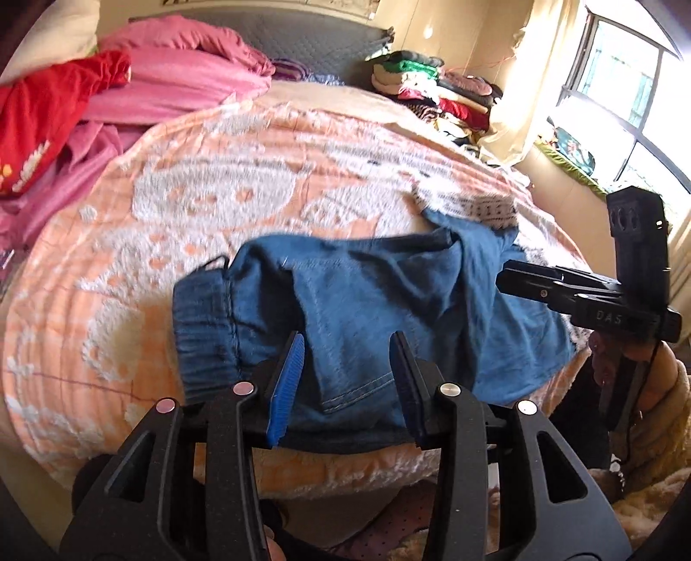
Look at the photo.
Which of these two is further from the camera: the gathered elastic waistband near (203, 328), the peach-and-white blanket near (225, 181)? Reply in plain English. Of the two, the gathered elastic waistband near (203, 328) and the peach-and-white blanket near (225, 181), the farther is the peach-and-white blanket.
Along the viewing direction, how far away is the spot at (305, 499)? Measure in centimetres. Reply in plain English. The spot at (305, 499) sits 16.6 cm from the camera.
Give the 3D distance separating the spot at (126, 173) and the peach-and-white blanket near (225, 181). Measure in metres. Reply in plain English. Measured point to point, the spot at (126, 173) and the peach-and-white blanket near (225, 181) are 0.166 m apart.
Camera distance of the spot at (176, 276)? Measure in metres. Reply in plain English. The spot at (176, 276) sits 0.191 m from the camera.
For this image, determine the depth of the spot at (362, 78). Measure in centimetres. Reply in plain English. The spot at (362, 78) appears at a camera distance of 171.0 cm.
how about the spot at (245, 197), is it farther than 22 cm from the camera yes
